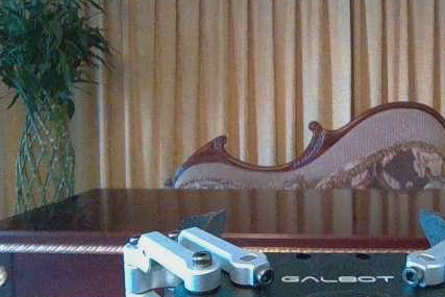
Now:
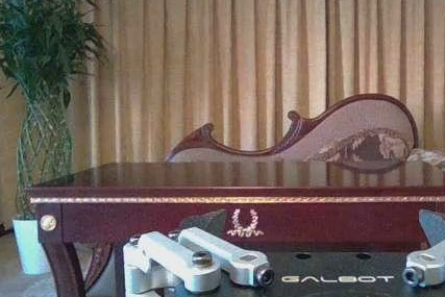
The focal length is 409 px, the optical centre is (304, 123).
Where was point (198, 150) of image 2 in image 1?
[209, 165]
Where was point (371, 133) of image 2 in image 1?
[403, 148]
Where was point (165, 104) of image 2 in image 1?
[177, 114]
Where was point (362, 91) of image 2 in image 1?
[391, 99]
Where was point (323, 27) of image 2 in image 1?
[347, 29]
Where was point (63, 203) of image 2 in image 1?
[12, 253]
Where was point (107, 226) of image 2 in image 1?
[69, 282]
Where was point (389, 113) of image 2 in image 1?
[423, 123]
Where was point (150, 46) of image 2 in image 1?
[161, 52]
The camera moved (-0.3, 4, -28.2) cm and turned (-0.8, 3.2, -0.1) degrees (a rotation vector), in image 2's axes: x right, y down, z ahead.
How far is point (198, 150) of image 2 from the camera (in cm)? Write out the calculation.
Match in image 1: (209, 165)
Lens distortion: small
Without the rotation = (209, 165) rotated by (0.8, -3.2, 0.1) degrees = (185, 160)
Shift in x = 185 - 198 = -13 px
Pixels from centre = 185 - 304 = -119 px
Depth = (focal length × move right - pixels from centre × move ahead) / shift = (409 × (-0.3) - (-119) × (-28.2)) / (-13) = (-122.7 - 3355.8) / (-13) = -3478.5 / (-13) = 267.6 cm
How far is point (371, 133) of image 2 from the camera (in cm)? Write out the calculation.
Match in image 1: (403, 148)
Lens distortion: small
Without the rotation = (403, 148) rotated by (0.8, -3.2, 0.1) degrees = (379, 142)
Shift in y = 142 - 133 = 9 px, too small to triangulate
Depth by eye ≈ 242.3 cm
